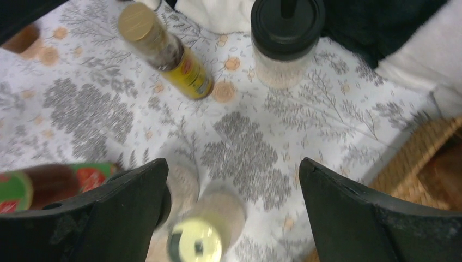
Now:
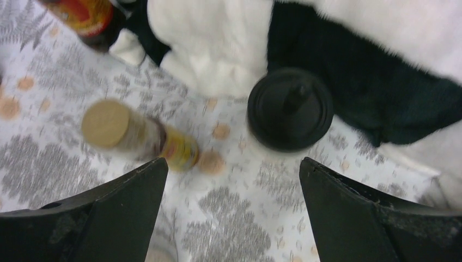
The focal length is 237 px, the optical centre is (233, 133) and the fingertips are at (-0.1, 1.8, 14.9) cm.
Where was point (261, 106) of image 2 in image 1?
[262, 18]
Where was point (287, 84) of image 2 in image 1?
out of view
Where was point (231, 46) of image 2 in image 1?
out of view
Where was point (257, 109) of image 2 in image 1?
[259, 23]
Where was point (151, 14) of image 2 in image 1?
out of view
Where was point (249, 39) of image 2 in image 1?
out of view
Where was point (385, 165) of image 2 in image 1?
[384, 85]
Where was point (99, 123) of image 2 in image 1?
[131, 20]
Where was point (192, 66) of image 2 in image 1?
[203, 2]
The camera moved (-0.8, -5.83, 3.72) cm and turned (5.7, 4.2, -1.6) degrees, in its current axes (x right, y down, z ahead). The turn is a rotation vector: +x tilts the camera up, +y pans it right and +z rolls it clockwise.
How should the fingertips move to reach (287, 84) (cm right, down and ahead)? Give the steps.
In image 1: out of view, so can't triangulate
Estimated depth: about 16.9 cm
Right of the camera = (x - centre x) * depth / focal length = (287 - 233) * 16.9 / 237 = 3.9 cm
Down from the camera = (y - centre y) * depth / focal length = (84 - 133) * 16.9 / 237 = -3.5 cm
Offset = (right, down, depth) - fingertips = (3.9, -3.5, 16.9) - (-0.1, 1.8, 14.9) = (4.0, -5.3, 2.0) cm
If I closed now, would that point be between the fingertips? no
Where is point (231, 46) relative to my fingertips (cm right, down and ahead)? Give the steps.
In image 1: out of view, so can't triangulate
Estimated depth: about 22.4 cm
Right of the camera = (x - centre x) * depth / focal length = (231 - 233) * 22.4 / 237 = -0.2 cm
Down from the camera = (y - centre y) * depth / focal length = (46 - 133) * 22.4 / 237 = -8.2 cm
Offset = (right, down, depth) - fingertips = (-0.2, -8.2, 22.4) - (-0.1, 1.8, 14.9) = (-0.1, -10.0, 7.5) cm
If I closed now, would that point be between the fingertips? no
